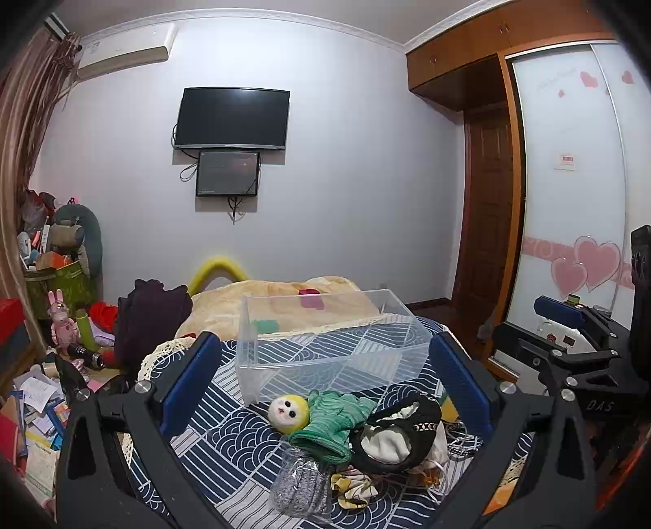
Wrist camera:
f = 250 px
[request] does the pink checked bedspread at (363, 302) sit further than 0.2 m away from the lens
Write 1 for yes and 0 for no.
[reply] This photo doesn't show any pink checked bedspread.
[request] Point to the blue patterned bedspread, then give the depth in m.
[reply] (228, 448), 0.2 m
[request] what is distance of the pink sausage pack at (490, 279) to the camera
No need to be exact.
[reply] I can't answer that: there isn't a pink sausage pack in the photo.
